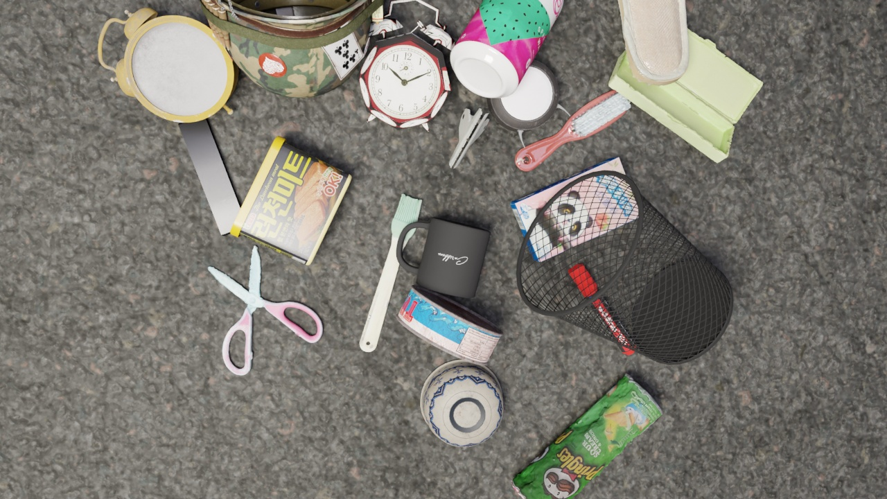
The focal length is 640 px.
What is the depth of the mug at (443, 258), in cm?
81.6
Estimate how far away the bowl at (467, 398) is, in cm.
84.8
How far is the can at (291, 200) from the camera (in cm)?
78.7
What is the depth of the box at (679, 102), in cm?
84.2
